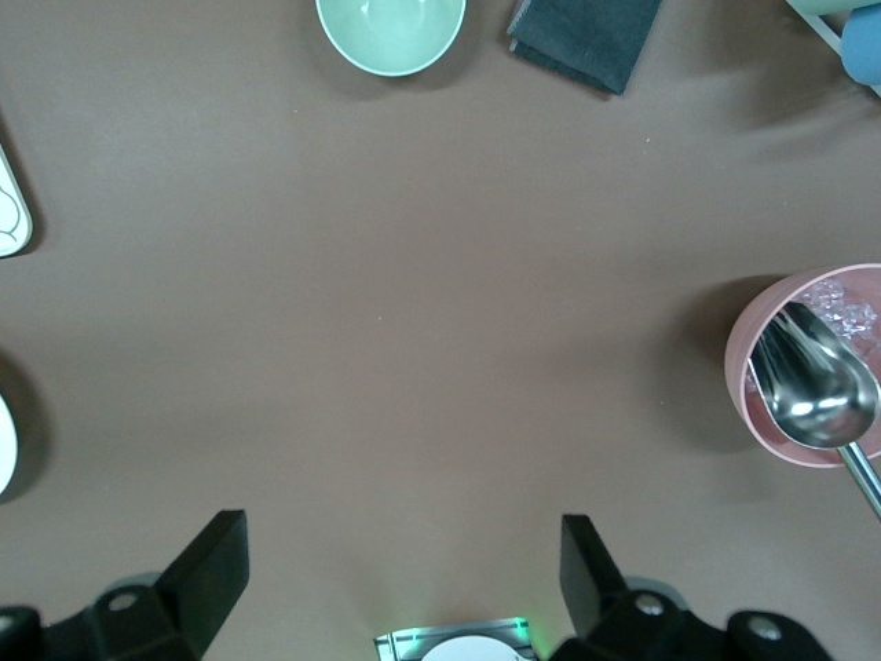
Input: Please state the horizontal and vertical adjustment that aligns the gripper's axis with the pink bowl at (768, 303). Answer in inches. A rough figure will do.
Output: The gripper should go 12 in right and 2 in up.
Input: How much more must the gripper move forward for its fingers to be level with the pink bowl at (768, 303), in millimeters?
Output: Close to 317 mm.
